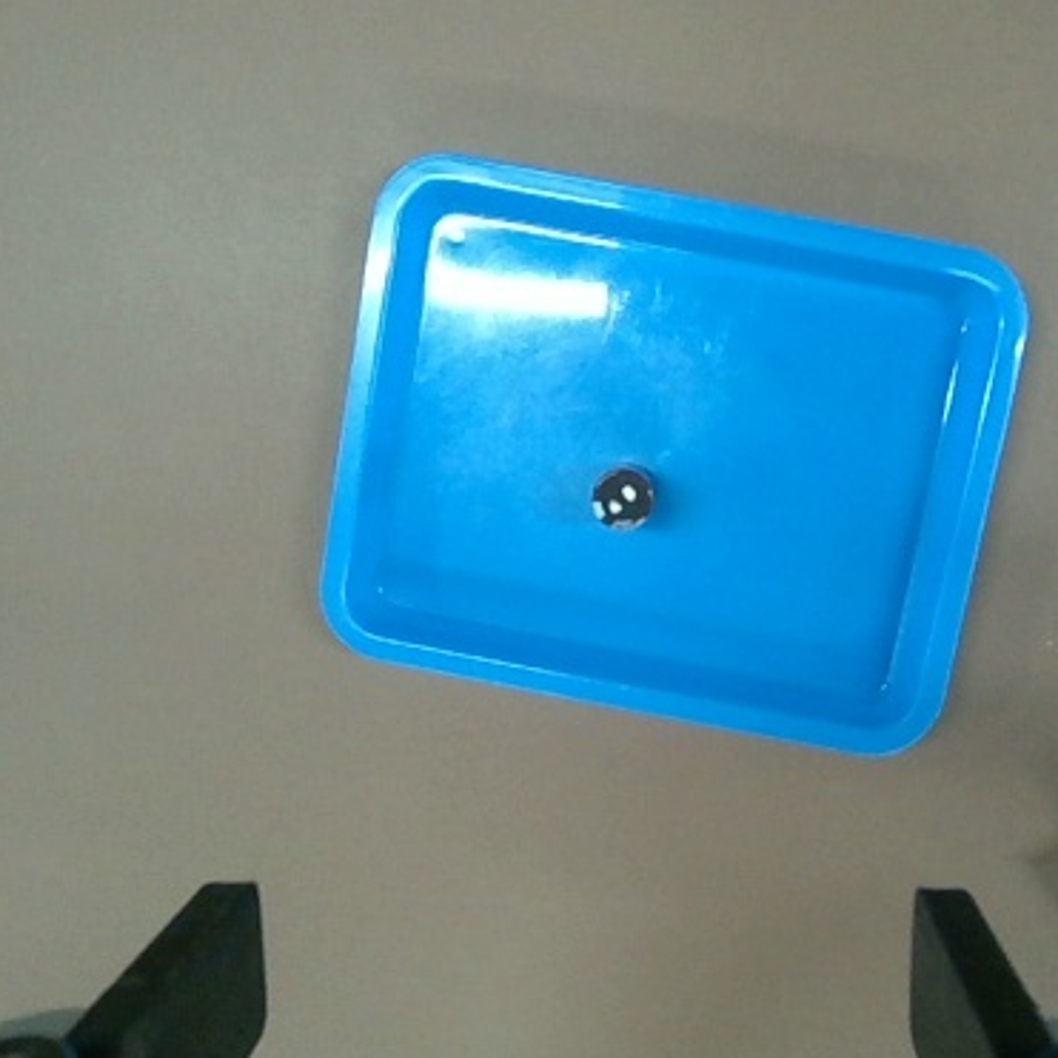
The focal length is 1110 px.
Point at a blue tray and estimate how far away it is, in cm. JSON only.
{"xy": [668, 460], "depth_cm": 59.8}
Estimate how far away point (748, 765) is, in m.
0.619
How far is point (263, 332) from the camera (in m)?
0.597
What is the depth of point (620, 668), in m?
0.600
